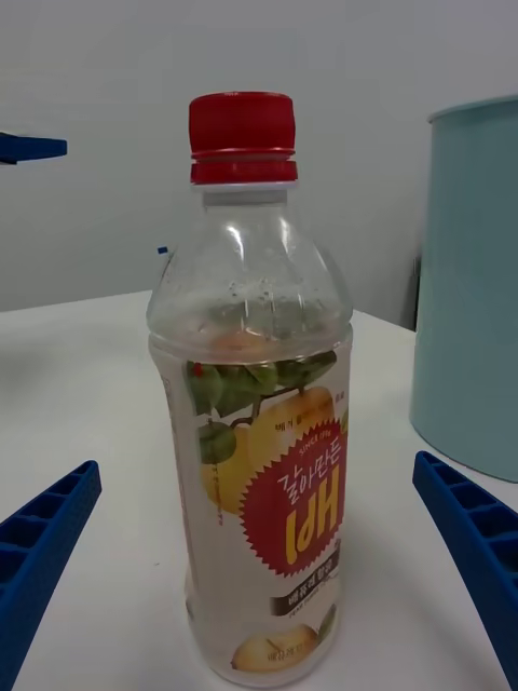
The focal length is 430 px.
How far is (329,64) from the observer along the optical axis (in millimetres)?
1333

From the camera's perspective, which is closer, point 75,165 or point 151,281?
point 75,165

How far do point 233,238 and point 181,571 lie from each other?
7.15 inches

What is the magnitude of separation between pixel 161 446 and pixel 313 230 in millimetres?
1308

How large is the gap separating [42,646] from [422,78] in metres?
1.850

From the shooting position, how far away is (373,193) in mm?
1570

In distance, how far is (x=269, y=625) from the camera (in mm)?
152

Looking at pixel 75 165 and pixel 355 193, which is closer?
pixel 75 165

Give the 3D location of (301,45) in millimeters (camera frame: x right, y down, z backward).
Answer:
(143, -922, -1275)

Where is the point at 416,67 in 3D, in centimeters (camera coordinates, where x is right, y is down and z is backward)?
(56.8, -98.9, -147.1)

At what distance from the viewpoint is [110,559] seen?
0.750 feet

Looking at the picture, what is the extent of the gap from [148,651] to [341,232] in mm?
1535

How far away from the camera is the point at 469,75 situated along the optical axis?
1585 mm

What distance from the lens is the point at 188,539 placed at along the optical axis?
6.10 inches

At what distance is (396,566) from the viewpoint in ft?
0.711

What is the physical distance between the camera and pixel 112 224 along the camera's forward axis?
1.205 meters

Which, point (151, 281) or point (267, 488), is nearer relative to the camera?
point (267, 488)

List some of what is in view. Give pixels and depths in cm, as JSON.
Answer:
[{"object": "bottle", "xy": [259, 432], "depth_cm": 12.2}]
